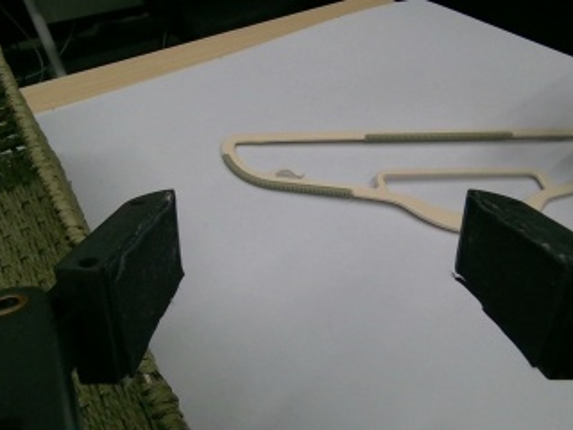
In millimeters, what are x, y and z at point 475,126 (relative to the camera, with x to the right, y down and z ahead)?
(199, -94, 403)

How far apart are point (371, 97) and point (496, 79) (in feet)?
0.579

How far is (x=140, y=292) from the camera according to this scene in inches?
3.20

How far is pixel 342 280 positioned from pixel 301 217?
0.063 m

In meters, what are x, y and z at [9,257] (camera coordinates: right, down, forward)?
(-0.188, 0.029, 0.266)

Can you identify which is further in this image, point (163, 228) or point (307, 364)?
point (307, 364)

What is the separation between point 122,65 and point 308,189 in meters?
0.333

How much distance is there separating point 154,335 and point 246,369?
6.0 centimetres

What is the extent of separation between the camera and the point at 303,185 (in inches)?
12.71

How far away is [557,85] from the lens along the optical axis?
47.2cm

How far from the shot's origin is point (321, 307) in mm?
252

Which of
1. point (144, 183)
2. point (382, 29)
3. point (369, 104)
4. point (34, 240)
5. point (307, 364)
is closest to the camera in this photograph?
point (307, 364)

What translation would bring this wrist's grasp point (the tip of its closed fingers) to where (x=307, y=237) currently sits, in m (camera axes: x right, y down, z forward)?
(0.003, 0.010, 0.179)

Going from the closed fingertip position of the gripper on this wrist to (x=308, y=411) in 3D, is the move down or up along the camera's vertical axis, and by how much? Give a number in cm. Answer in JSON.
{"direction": "down", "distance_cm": 9.9}

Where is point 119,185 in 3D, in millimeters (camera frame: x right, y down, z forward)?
(-138, -24, 322)

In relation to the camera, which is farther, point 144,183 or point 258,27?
point 258,27

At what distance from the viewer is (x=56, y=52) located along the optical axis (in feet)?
4.765

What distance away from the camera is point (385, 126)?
1.296ft

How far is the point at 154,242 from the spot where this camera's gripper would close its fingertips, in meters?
0.049

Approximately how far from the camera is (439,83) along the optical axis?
0.462 meters

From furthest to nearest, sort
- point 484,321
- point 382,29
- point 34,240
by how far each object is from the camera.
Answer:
point 382,29
point 34,240
point 484,321

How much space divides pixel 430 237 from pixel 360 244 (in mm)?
57

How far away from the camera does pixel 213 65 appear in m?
0.471

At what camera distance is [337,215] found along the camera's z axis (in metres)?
0.306

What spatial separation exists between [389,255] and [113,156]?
0.251 m

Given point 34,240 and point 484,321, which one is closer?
point 484,321

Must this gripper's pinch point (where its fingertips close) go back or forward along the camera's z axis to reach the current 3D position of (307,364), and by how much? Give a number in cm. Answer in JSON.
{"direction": "forward", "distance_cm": 11.3}
